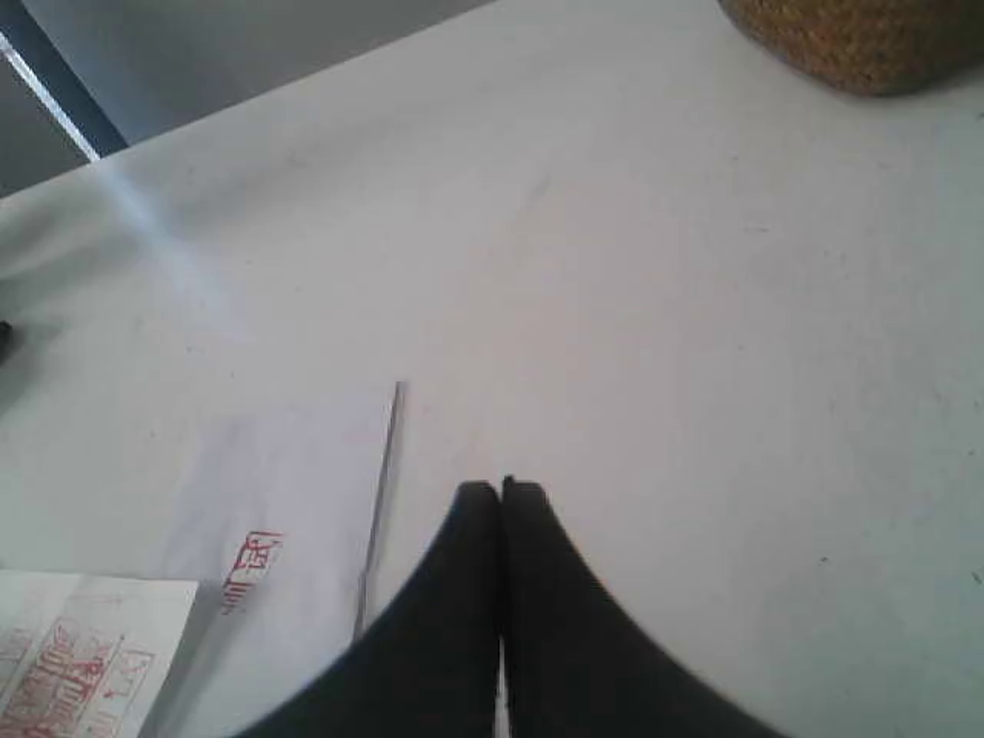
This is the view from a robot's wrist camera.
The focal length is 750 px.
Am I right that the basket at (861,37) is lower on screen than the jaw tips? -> No.
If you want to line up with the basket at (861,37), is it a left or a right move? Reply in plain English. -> In the photo, the basket at (861,37) is found to the right of the gripper.
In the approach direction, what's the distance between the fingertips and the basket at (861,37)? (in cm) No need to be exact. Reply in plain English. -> The fingertips would draw level with the basket at (861,37) after a forward move of 28 centimetres.
